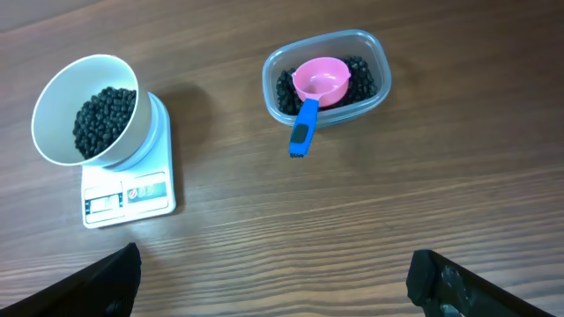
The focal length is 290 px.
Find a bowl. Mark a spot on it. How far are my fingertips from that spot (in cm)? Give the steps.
Where the fingertips would meet: at (278, 262), depth: about 9.5 cm
Bowl: at (99, 70), depth: about 43.2 cm
Forward = object depth - fingertip depth = 43.2 - 9.5 = 33.7 cm
Right of the fingertips: about -27.4 cm
Down from the fingertips: about -16.8 cm
Distance = sqrt(forward^2 + right^2 + down^2) = sqrt(33.7^2 + (-27.4)^2 + (-16.8)^2) = 46.6 cm
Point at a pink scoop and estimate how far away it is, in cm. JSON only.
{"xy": [320, 77], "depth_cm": 41.2}
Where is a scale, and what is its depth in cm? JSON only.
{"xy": [128, 188], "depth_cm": 43.4}
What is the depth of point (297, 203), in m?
0.401
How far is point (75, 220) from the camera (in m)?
0.461
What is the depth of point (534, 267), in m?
0.329
